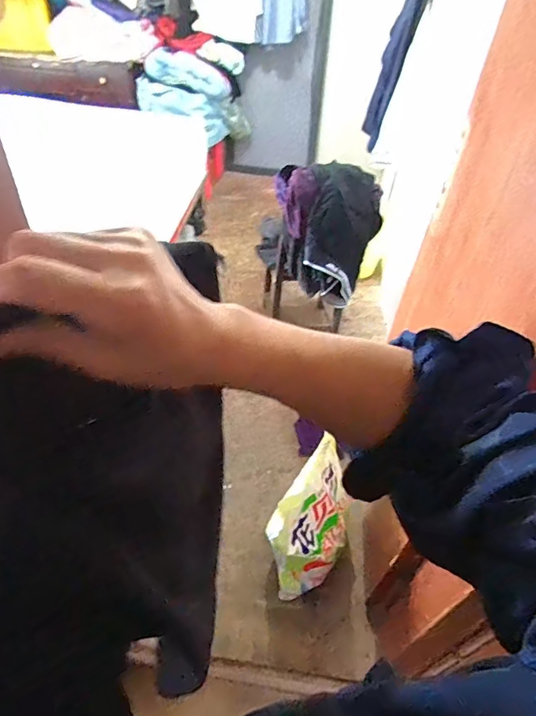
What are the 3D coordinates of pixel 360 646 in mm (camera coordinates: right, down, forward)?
(221, 690, 1077)

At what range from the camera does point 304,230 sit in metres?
1.280

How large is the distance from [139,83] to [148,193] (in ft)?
2.035

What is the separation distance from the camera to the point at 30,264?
17.6 centimetres

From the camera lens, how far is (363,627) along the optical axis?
1.090 m

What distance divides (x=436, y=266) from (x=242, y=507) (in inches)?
32.68

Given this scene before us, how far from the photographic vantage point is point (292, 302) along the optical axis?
2.063m

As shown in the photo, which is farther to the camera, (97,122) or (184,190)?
(184,190)

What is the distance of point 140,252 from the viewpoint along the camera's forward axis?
195 millimetres

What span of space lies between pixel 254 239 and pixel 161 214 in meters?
0.523

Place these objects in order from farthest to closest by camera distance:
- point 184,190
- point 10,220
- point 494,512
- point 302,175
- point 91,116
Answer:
point 184,190 > point 91,116 > point 302,175 > point 10,220 > point 494,512

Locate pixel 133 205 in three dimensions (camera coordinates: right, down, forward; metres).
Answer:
(-0.707, -0.796, 2.354)

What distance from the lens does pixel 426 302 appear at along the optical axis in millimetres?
945

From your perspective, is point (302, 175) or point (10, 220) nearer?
point (10, 220)

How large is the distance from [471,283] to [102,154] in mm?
2070

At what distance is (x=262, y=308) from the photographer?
75.50 inches

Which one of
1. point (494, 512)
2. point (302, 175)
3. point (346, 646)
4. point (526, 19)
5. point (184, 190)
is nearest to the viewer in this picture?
point (494, 512)

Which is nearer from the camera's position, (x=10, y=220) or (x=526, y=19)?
(x=10, y=220)

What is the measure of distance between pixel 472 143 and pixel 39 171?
1.994 m

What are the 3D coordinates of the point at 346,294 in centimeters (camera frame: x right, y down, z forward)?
(23.1, -18.8, 132.9)

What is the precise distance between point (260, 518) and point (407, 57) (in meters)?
2.038

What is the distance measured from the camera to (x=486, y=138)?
2.487ft

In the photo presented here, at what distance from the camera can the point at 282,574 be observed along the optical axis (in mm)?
1141
